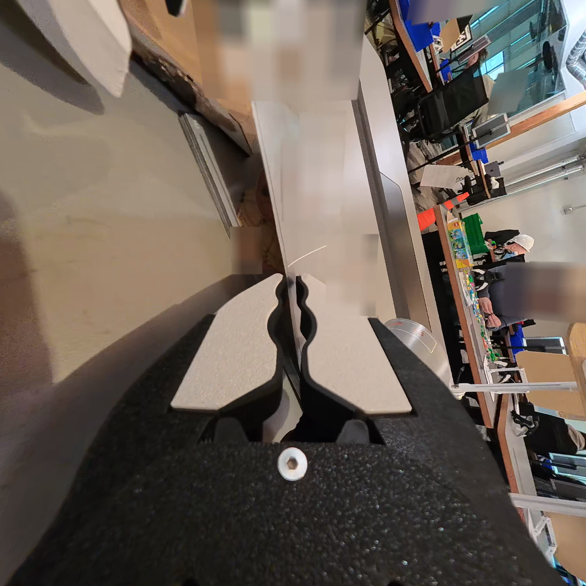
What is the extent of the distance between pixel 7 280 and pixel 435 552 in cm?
12.8

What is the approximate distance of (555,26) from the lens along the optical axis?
4.44m

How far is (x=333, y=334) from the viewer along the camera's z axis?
0.09m

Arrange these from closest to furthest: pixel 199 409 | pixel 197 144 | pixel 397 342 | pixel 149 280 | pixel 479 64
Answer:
pixel 199 409 < pixel 397 342 < pixel 149 280 < pixel 197 144 < pixel 479 64

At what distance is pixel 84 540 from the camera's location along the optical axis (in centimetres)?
4.0

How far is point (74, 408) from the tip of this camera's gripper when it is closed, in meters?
0.11

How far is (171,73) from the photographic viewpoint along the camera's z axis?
4.98 inches

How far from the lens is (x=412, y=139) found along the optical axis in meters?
3.54

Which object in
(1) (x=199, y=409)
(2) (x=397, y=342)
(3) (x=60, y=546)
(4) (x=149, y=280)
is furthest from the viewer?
(4) (x=149, y=280)

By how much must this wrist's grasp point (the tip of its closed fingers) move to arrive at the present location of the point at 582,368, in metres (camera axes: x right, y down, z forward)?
(0.320, 0.092, 0.128)

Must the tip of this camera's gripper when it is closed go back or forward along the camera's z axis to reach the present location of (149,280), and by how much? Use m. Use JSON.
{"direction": "back", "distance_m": 0.037}

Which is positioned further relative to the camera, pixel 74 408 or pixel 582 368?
pixel 582 368

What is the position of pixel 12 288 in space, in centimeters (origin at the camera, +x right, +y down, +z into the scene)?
(-8.9, -0.1, 7.8)

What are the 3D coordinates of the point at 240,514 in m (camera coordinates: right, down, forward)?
(-0.009, 0.039, 0.043)

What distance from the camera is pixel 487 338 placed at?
1689 mm

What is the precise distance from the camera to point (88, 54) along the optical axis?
75mm

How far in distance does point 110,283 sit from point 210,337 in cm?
4.9

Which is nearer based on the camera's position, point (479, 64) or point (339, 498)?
point (339, 498)

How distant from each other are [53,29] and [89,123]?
3.9 cm

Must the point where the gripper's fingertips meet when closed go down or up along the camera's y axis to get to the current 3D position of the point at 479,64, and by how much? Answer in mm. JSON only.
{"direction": "up", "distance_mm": 2423}

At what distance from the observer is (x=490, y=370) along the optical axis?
139.5 cm

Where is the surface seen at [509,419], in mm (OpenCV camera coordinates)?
(1282, 748, 1453)

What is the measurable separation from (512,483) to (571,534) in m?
0.36

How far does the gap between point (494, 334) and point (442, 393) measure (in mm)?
4201

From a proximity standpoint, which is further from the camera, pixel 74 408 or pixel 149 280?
pixel 149 280

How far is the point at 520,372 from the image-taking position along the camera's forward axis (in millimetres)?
1344

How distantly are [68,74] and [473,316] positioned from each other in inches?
72.01
